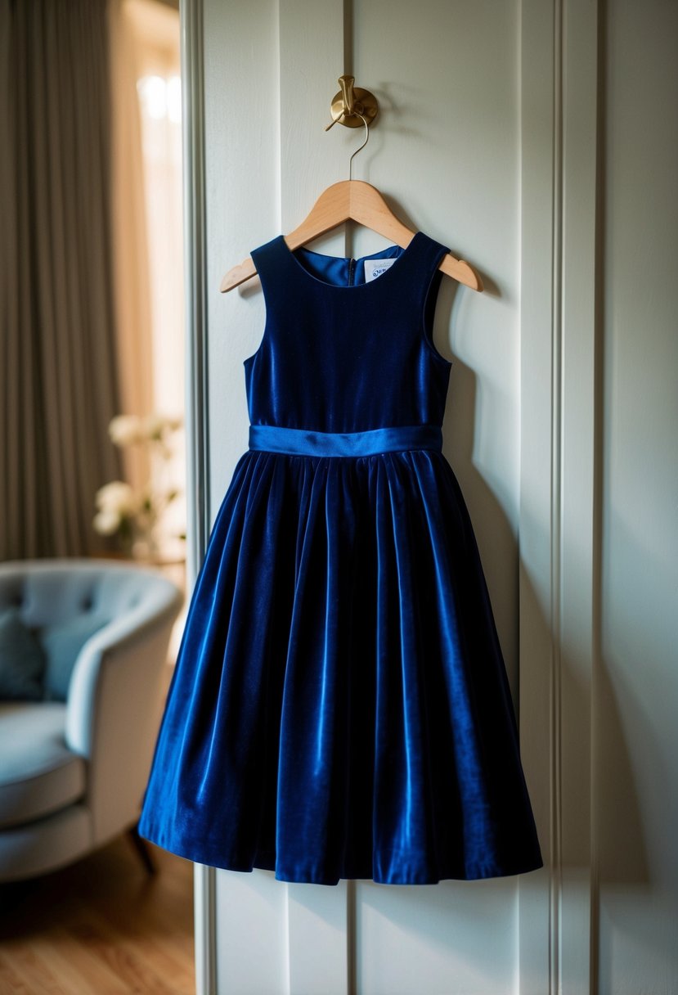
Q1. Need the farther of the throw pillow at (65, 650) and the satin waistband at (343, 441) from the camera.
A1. throw pillow

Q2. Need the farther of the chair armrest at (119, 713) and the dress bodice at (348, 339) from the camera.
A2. chair armrest

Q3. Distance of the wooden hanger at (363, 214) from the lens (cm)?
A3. 149.1

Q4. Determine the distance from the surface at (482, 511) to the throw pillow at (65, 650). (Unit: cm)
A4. 117.3

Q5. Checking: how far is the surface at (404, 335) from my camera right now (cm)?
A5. 146.6

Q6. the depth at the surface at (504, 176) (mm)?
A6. 1491

